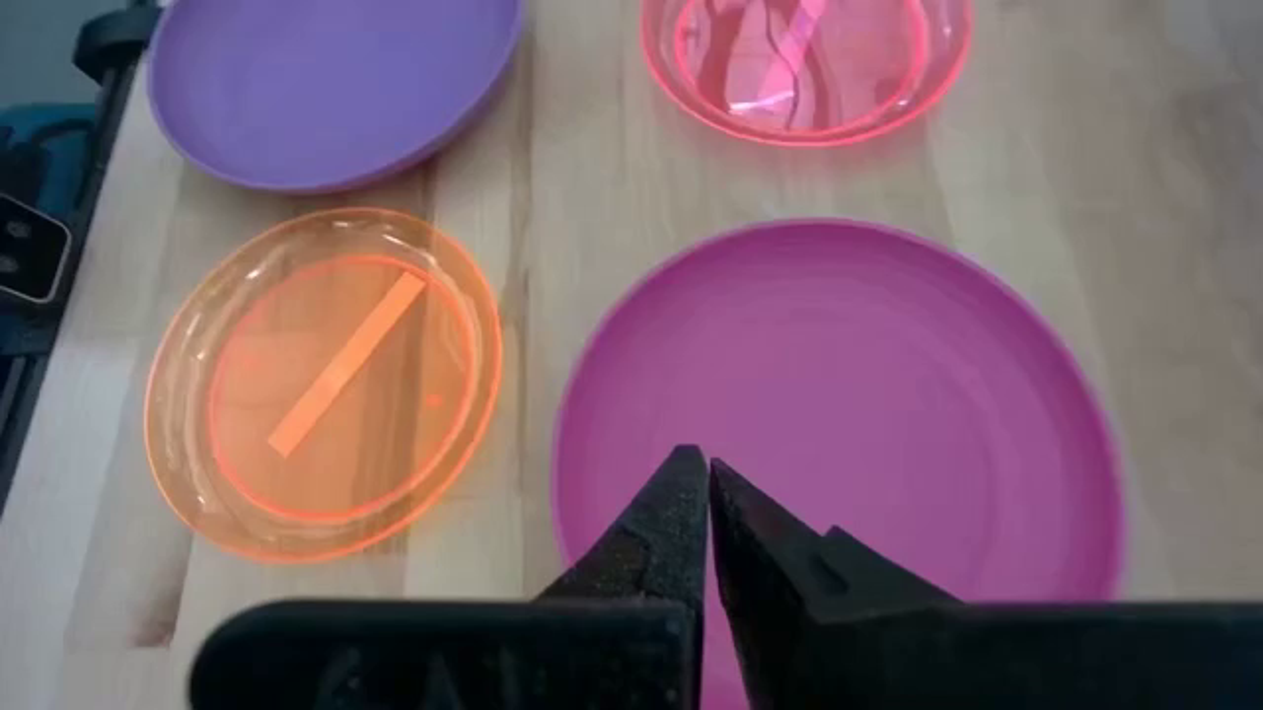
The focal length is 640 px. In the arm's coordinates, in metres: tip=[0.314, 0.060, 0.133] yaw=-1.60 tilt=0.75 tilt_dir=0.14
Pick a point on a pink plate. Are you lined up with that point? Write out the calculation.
Pink plate: at (821, 352)
Spot straight below the gripper: (722, 544)
Offset right in the image ≈ 0.043 m
Offset up in the image ≈ 0.074 m
Image right, in the arm's axes = (cos(yaw), sin(yaw)) = (cos(-1.60), sin(-1.60)) = (-0.029, -1.000)
Image up, in the arm's axes = (-sin(yaw), cos(yaw)) = (1.000, -0.029)
Move = offset right × image right + offset up × image up = 0.043 × (-0.029, -1.000) + 0.074 × (1.000, -0.029) = (0.073, -0.045) m
New position = tip + move = (0.314, 0.060) + (0.073, -0.045) = (0.387, 0.015) m
Distance to move = √(0.073² + (-0.045)²) = 0.086 m
Lined up (within 0.02 m)? 0.086 ≥ 0.02, so no
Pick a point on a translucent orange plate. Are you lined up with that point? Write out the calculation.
Translucent orange plate: at (326, 373)
Spot straight below the gripper: (722, 544)
Offset right in the image ≈ -0.169 m
Offset up in the image ≈ 0.073 m
Image right, in the arm's axes = (cos(yaw), sin(yaw)) = (cos(-1.60), sin(-1.60)) = (-0.029, -1.000)
Image up, in the arm's axes = (-sin(yaw), cos(yaw)) = (1.000, -0.029)
Move = offset right × image right + offset up × image up = -0.169 × (-0.029, -1.000) + 0.073 × (1.000, -0.029) = (0.078, 0.167) m
New position = tip + move = (0.314, 0.060) + (0.078, 0.167) = (0.392, 0.227) m
Distance to move = √(0.078² + 0.167²) = 0.184 m
Lined up (within 0.02 m)? 0.184 ≥ 0.02, so no
